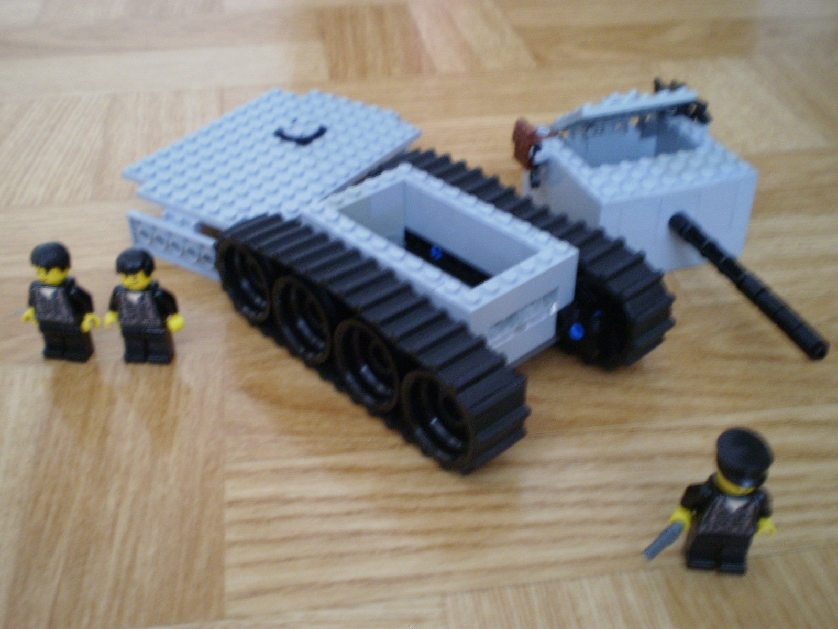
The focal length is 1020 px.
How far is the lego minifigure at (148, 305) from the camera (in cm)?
33.9
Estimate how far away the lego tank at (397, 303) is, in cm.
37.9
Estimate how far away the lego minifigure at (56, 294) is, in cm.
34.0
